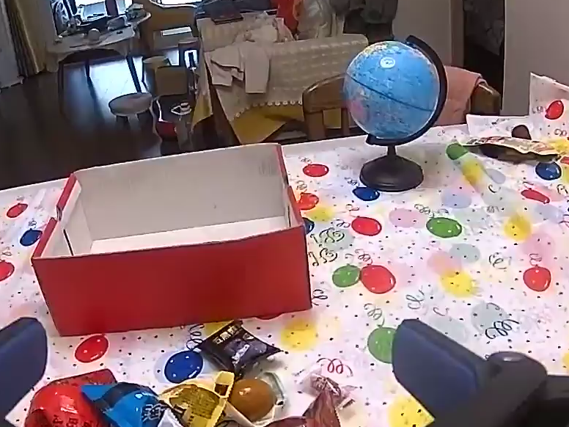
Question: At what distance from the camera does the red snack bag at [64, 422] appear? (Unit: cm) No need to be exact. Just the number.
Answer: 39

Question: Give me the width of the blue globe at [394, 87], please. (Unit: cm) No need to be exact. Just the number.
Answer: 13

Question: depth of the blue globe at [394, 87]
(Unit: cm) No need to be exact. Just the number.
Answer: 67

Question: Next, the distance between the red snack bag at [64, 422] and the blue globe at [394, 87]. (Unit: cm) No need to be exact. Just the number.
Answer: 55

